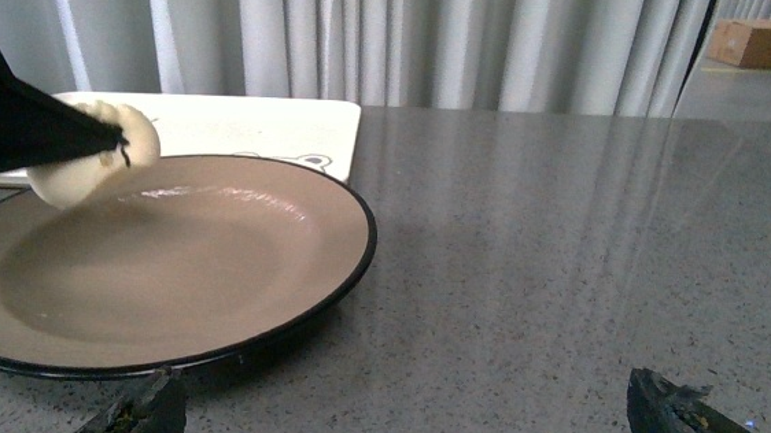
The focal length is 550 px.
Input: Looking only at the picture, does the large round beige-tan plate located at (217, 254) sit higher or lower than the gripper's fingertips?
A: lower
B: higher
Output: B
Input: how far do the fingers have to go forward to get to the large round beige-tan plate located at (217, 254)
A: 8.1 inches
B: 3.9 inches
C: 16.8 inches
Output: A
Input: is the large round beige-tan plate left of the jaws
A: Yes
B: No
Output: A
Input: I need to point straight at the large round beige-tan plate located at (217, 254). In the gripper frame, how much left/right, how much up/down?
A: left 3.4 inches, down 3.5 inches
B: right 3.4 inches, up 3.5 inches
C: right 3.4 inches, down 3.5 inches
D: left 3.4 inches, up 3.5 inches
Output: A
